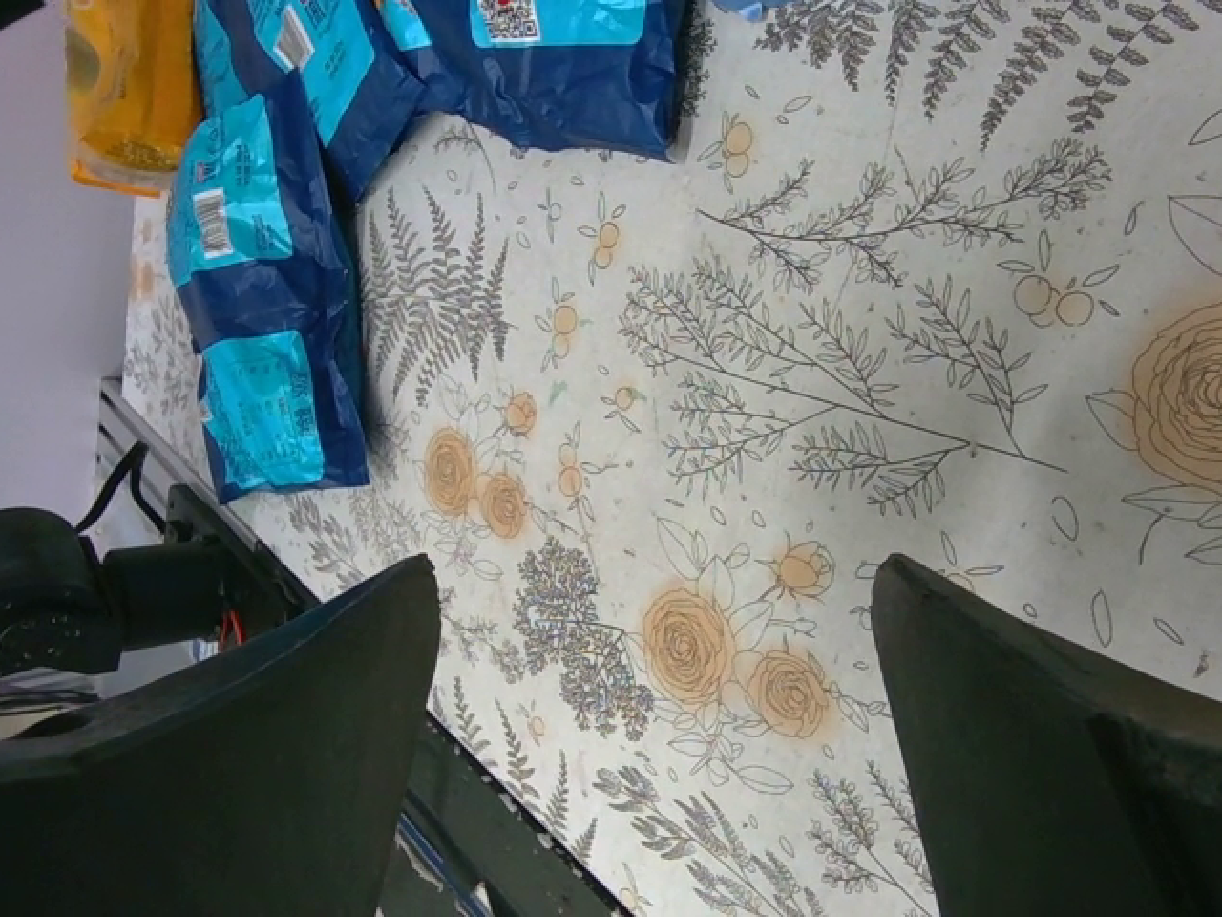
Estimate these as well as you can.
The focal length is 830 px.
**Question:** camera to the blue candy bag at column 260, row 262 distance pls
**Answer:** The depth is 15.4 inches.

